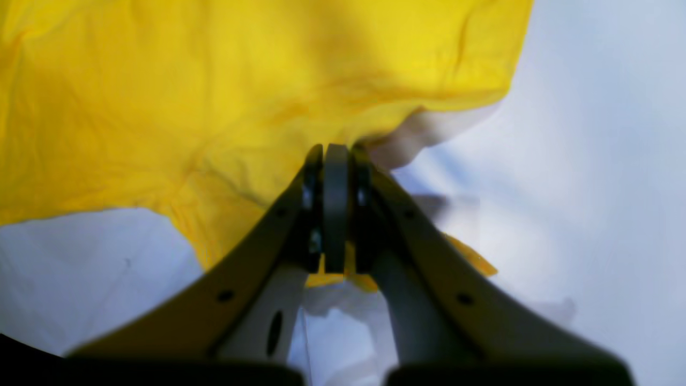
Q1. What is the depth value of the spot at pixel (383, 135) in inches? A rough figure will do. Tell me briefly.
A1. The spot at pixel (383, 135) sits about 6 inches away.

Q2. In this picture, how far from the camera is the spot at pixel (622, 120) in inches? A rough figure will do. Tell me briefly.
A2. It's roughly 6 inches from the lens.

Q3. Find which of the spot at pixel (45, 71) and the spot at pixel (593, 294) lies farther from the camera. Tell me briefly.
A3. The spot at pixel (45, 71) is the more distant one.

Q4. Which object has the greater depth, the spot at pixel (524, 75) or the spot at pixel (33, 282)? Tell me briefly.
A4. I think the spot at pixel (33, 282).

